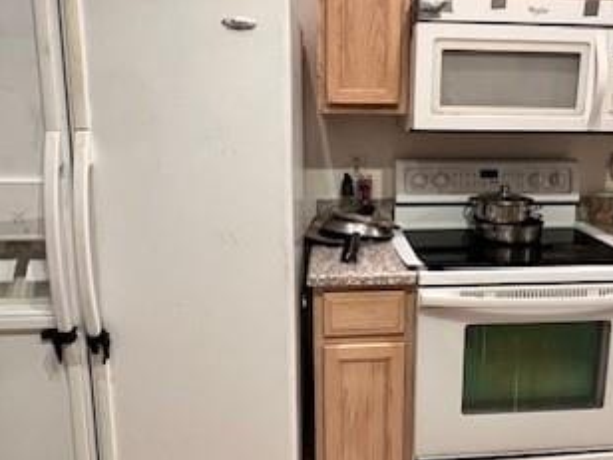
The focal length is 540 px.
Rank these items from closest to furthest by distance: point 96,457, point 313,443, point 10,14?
point 10,14 < point 96,457 < point 313,443

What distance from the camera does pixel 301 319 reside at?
191 cm

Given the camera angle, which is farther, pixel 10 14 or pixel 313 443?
pixel 313 443

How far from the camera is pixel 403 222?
2.23m

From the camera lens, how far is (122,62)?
4.60 ft

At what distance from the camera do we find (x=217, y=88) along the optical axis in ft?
4.64

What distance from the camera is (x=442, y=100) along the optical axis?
181 cm

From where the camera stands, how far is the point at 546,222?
87.1 inches

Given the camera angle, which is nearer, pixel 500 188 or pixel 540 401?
pixel 540 401

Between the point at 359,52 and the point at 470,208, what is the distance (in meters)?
0.76

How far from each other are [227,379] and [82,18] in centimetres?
102

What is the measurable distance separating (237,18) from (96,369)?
3.35 ft

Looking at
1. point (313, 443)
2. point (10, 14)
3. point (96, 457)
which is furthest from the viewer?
point (313, 443)

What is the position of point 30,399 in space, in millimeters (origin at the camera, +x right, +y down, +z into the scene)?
(-731, 451, 1644)

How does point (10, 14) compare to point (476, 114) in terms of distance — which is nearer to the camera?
point (10, 14)

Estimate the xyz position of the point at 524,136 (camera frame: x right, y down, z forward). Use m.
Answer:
(0.97, -0.42, 2.26)

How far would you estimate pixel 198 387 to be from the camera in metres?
1.63

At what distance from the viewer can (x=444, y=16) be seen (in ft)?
5.62

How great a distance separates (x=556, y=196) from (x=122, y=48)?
1.76 metres

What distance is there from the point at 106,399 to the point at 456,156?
5.12ft

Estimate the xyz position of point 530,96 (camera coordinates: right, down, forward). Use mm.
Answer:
(802, -476, 1804)

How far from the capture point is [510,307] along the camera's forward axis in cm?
164

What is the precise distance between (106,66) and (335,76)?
2.58 feet
